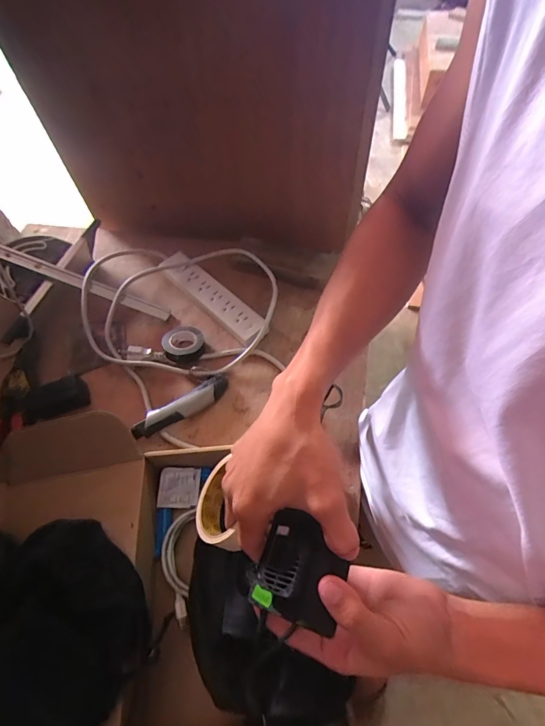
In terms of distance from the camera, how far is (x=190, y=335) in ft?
1.99

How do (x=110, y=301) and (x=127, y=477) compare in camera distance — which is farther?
(x=110, y=301)

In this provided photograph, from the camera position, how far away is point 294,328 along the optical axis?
2.008ft

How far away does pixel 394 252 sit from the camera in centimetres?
34.0

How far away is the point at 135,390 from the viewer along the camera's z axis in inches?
22.43

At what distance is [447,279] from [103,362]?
0.53m

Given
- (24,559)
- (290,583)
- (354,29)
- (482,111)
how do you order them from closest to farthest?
(482,111) < (290,583) < (24,559) < (354,29)

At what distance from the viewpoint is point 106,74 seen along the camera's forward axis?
419 mm

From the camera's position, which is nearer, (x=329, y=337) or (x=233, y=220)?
(x=329, y=337)

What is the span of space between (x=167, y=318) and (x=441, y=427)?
479 millimetres

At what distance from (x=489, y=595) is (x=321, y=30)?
27.15 inches

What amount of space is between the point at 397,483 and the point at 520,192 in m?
0.28

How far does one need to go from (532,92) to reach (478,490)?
0.26 metres

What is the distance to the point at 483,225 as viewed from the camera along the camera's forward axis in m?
0.21

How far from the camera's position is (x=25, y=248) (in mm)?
643

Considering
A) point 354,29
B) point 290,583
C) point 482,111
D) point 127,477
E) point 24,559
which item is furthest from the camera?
point 354,29

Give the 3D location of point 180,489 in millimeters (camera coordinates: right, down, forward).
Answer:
(-117, 160, 474)

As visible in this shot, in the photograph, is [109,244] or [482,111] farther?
[109,244]

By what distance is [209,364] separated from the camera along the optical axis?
0.58 meters

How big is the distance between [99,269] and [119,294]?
2.91 inches

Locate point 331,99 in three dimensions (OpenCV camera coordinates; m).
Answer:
(0.097, -0.433, 0.615)

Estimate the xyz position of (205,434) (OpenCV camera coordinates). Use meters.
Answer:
(-0.095, 0.102, 0.531)

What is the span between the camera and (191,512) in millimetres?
458
